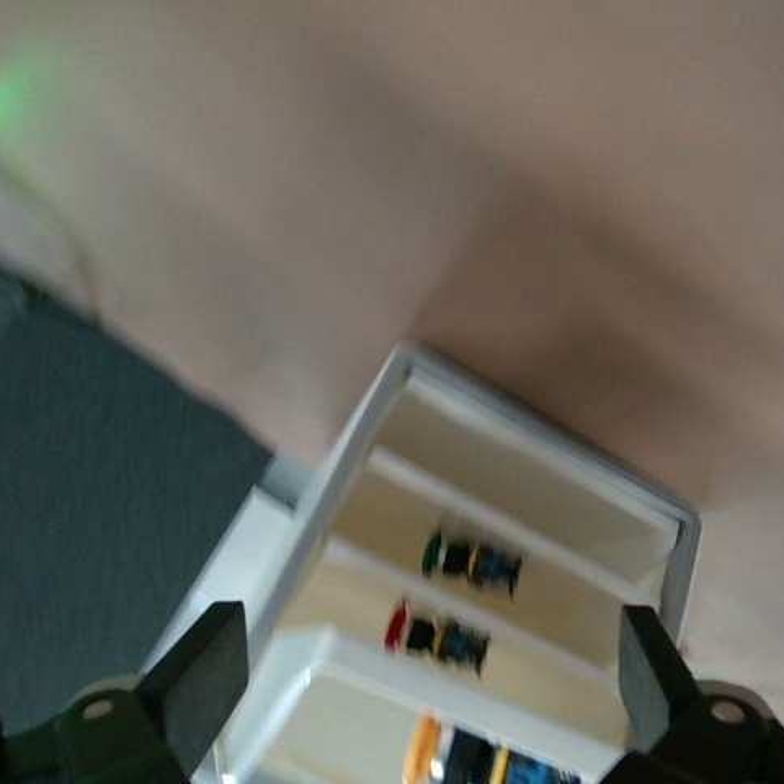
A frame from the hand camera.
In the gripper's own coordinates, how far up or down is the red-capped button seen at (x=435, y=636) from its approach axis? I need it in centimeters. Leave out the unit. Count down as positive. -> 14.2
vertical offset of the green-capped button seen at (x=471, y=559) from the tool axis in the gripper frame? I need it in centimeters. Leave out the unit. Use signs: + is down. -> 9.7
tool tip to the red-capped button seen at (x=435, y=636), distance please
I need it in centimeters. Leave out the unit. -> 33.0
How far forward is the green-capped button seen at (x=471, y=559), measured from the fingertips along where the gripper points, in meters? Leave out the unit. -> 0.337
